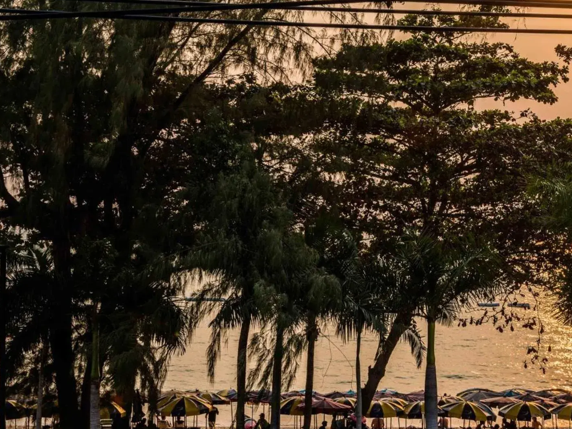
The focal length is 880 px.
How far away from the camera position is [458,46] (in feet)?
83.1

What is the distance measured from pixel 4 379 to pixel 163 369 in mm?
3575

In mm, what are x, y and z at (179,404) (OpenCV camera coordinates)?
(-3530, 6324, 29059)

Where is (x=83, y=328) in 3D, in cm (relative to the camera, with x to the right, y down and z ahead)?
(-559, 316, 2420)

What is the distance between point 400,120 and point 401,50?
2401mm

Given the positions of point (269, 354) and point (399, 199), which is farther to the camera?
point (399, 199)

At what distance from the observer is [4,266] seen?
63.1 feet

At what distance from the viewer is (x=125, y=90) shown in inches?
803

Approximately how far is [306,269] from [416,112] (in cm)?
846

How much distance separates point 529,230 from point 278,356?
966 cm

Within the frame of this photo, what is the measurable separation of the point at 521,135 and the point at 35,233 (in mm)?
13412

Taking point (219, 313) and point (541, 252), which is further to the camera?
point (541, 252)

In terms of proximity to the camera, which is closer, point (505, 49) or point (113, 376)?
point (113, 376)

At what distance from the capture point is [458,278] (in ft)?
61.9

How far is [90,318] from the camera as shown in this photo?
2165cm

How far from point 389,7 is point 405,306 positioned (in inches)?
458

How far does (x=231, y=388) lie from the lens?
110ft

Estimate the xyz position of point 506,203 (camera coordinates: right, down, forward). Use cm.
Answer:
(624, -32, 2490)

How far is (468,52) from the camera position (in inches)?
990

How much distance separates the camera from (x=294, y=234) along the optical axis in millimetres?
19901

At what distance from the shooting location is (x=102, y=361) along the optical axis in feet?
69.2
